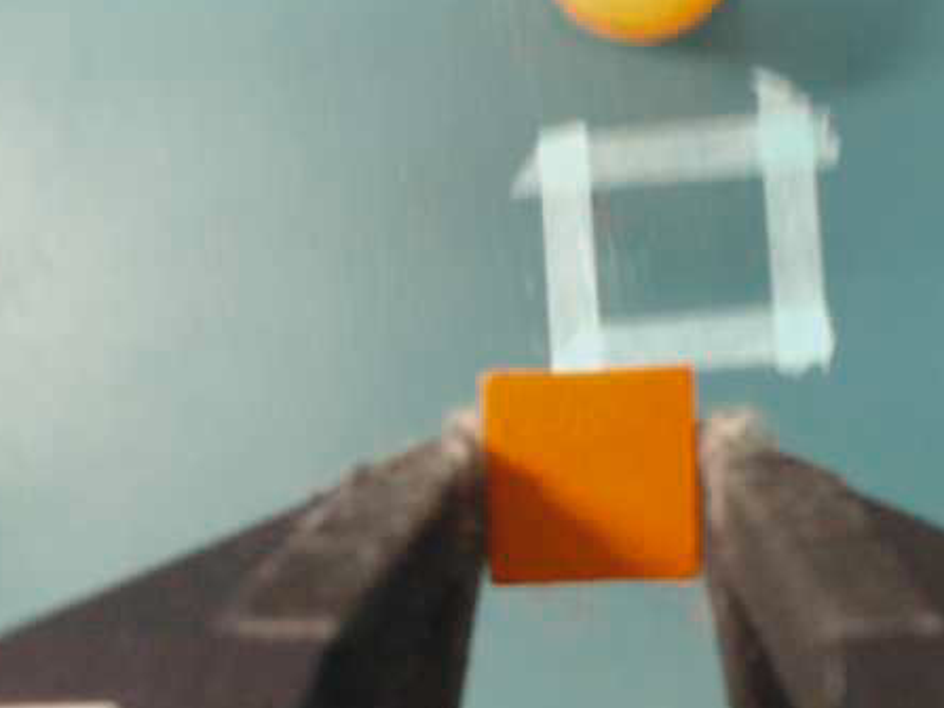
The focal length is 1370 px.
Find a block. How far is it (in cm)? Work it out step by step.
Pixel: (590, 453)
Edge pixels: (487, 478), (696, 471)
Apparent size = √((696 - 487)² + (478 - 471)²) = 209 px
True size ≈ 2.3 cm
Distance from the camera = focal length × true size / apparent size = 1370 × 2.3 / 209 = 15.1 cm
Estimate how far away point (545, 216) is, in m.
0.328
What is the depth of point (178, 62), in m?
0.341
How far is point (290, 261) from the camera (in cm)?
33.1
